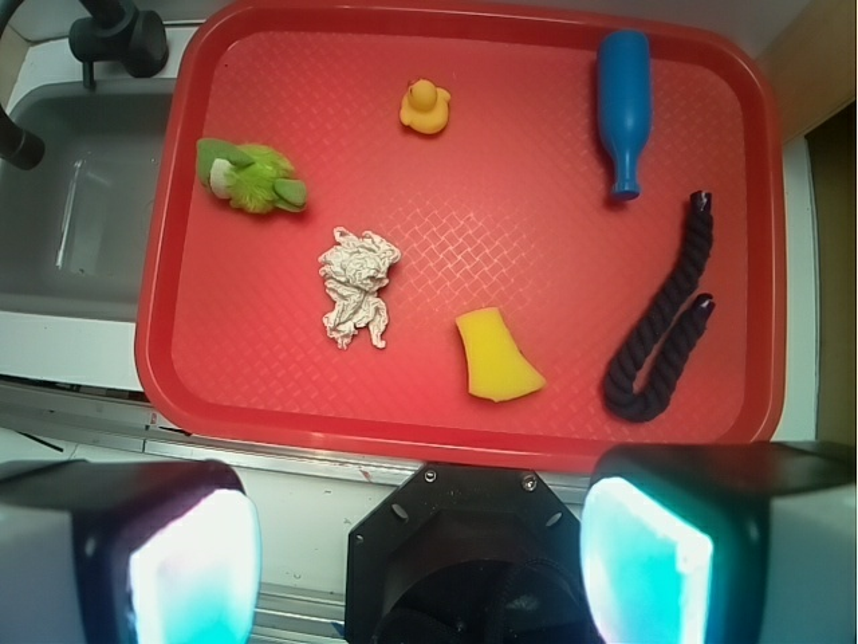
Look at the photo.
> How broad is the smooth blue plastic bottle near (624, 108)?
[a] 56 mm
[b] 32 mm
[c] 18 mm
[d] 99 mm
[b]
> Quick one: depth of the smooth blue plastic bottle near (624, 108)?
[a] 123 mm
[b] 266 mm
[b]
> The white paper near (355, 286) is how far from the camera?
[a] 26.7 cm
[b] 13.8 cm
[a]
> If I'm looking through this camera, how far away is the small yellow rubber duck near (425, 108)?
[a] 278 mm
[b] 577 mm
[a]
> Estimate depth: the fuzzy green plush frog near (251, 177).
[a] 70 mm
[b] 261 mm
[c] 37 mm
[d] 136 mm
[b]
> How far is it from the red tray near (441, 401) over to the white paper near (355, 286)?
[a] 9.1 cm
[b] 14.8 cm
[a]
